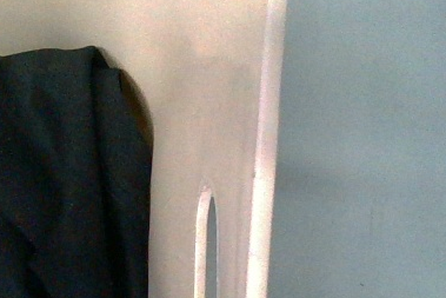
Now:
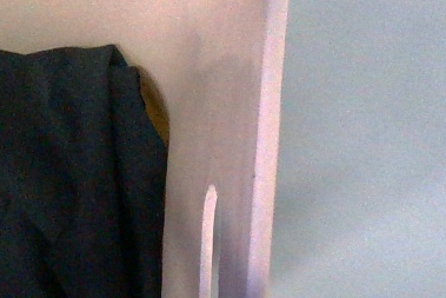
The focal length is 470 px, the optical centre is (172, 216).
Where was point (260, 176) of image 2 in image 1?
moved
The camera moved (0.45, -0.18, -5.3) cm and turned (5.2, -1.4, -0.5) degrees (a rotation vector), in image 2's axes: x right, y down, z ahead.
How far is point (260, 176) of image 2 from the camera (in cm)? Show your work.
Same point in image 1: it moved, so can't triangulate
Estimated depth ≈ 6.9 cm
